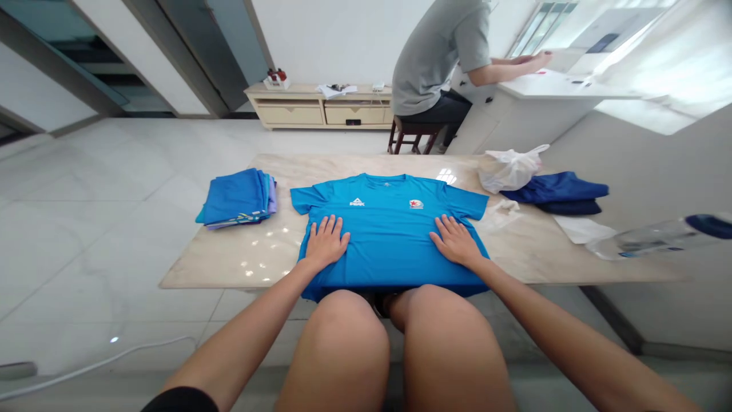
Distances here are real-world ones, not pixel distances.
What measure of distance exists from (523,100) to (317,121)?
1.622 m

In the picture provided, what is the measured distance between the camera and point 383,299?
575 mm

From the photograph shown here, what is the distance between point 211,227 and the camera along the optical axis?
51.6 centimetres

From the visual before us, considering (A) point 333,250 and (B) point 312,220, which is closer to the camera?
(A) point 333,250

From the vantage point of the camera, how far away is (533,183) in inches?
24.59

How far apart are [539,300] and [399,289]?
0.244 metres

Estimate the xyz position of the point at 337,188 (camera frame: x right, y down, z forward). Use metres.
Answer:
(-0.093, -0.091, 0.651)

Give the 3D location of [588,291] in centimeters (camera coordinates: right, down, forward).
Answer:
(108.2, 54.2, 85.2)

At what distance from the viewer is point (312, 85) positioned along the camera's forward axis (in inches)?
61.85

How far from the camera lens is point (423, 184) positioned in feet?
2.231

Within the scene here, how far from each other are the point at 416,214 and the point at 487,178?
321 millimetres

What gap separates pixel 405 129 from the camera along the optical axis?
1.118 meters

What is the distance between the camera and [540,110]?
740 millimetres

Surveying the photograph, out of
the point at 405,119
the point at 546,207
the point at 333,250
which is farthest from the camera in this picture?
the point at 405,119

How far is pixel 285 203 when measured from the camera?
0.608 metres

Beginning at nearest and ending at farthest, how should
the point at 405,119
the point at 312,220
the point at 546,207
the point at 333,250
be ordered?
the point at 333,250
the point at 312,220
the point at 546,207
the point at 405,119

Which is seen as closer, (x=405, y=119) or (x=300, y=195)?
(x=300, y=195)

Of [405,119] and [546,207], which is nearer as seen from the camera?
[546,207]

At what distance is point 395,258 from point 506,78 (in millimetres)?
1149

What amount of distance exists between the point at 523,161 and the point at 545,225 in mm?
279

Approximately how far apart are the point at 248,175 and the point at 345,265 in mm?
478

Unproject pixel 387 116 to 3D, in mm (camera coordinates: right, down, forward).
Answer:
(240, -1153, 1721)

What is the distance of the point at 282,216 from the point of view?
0.569m
